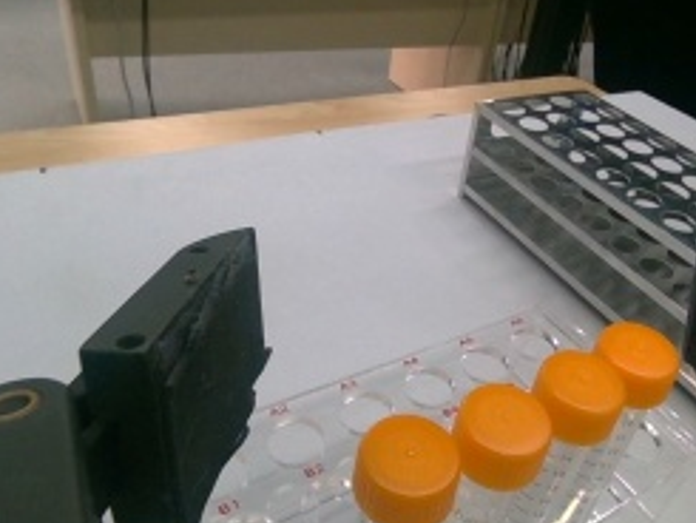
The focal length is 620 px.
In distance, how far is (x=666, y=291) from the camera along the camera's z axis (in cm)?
29.7

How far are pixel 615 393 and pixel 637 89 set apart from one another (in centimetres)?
151.5

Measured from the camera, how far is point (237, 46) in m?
1.645

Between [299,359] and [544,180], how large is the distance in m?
0.185

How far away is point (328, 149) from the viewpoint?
0.483 metres

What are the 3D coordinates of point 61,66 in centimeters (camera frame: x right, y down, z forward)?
(-104.0, -71.3, 236.3)

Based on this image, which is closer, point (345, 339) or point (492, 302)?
point (345, 339)

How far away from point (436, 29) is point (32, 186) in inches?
63.43

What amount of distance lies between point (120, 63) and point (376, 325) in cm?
153.6

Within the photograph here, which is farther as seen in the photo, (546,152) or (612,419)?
(546,152)

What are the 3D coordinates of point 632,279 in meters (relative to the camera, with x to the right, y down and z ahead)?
(0.151, 0.010, 0.313)

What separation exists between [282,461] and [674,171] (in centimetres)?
28.5

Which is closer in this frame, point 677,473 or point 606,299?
point 677,473

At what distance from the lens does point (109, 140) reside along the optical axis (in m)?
0.504

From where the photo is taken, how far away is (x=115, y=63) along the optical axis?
1.660 m

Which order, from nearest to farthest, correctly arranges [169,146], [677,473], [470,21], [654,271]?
1. [677,473]
2. [654,271]
3. [169,146]
4. [470,21]

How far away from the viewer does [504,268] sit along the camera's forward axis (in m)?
0.377

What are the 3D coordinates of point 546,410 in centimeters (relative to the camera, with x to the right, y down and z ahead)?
(4.5, 3.4, 13.6)

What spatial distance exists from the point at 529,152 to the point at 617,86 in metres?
1.301

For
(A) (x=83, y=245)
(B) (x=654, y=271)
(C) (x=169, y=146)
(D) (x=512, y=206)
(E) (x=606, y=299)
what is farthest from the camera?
(C) (x=169, y=146)

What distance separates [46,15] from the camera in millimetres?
2808

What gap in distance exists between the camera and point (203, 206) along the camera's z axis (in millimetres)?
406

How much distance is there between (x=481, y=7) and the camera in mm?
1813
